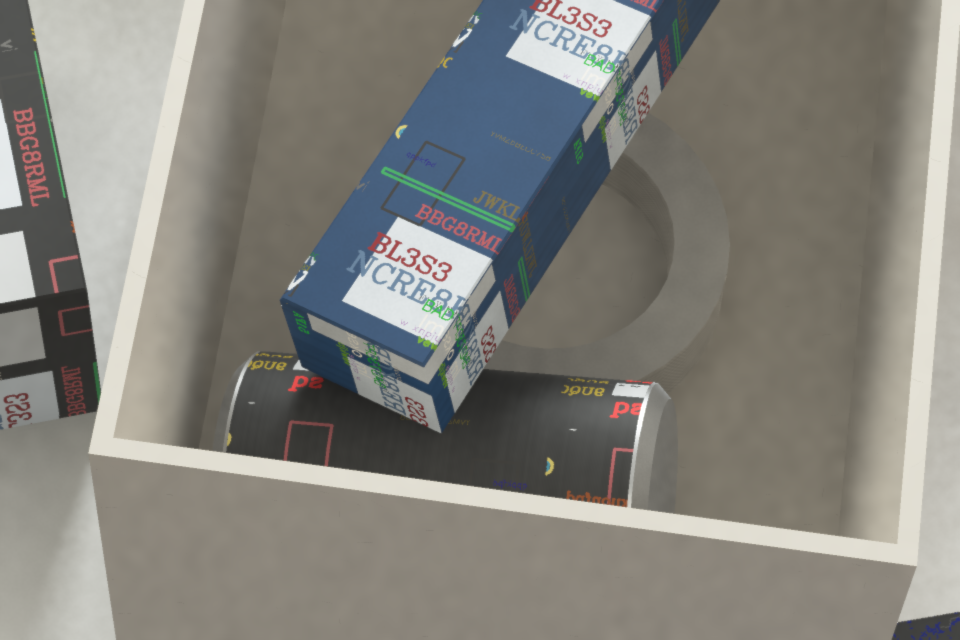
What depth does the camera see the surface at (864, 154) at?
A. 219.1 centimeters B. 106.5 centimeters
B.

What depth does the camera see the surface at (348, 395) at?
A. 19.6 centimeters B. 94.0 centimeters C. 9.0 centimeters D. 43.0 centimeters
B.

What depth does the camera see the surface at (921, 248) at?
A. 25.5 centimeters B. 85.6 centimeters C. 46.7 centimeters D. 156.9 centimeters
B.

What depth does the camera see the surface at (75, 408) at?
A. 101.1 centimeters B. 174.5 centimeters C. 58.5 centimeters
A.

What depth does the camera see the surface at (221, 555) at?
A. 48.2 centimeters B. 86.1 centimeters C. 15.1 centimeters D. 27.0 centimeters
B.

